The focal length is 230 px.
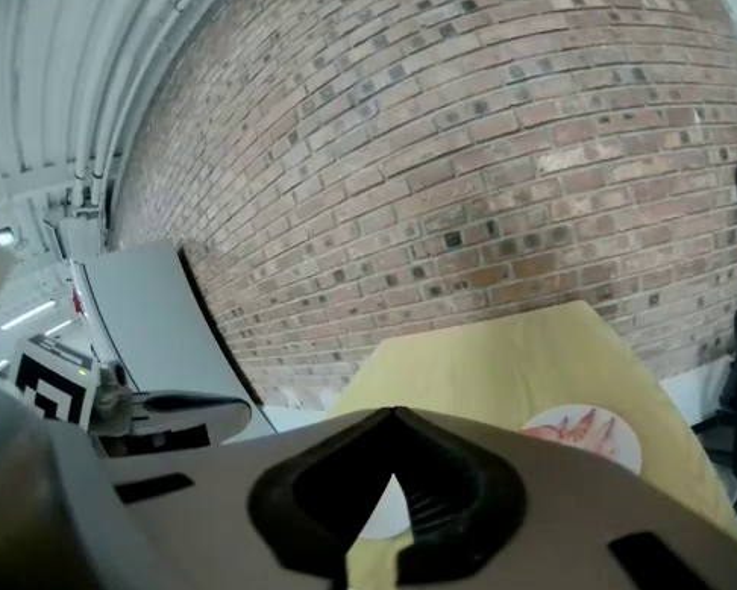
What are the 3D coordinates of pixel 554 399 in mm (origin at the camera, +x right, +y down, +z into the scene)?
(277, 161, 261)

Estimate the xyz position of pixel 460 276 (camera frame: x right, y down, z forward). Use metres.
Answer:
(0.249, -0.050, 0.587)

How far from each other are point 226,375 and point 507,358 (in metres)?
1.423

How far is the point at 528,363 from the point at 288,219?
31.61 inches

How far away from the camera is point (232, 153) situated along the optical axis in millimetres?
765

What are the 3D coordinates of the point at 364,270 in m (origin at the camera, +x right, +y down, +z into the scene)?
(-0.012, -0.076, 0.704)

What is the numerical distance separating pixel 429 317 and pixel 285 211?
23.57 inches

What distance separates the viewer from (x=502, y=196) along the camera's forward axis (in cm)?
47.0

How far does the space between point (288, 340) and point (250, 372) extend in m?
0.528

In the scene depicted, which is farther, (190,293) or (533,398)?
(190,293)

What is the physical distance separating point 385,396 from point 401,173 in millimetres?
548

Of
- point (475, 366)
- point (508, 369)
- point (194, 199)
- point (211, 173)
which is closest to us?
point (508, 369)

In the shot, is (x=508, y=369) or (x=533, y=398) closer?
(x=533, y=398)

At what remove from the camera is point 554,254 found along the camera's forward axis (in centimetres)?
45.7

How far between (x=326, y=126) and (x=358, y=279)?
479 millimetres

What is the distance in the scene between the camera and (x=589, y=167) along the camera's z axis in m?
0.349

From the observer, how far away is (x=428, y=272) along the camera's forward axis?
0.620m

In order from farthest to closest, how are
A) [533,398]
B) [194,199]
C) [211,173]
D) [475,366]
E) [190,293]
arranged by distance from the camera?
1. [190,293]
2. [194,199]
3. [211,173]
4. [475,366]
5. [533,398]

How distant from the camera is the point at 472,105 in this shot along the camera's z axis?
41.7cm

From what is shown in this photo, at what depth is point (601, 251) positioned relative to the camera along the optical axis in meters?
0.397

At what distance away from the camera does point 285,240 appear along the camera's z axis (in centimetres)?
79.5

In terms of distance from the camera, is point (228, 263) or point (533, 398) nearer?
point (533, 398)

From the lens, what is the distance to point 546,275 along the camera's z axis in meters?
0.483
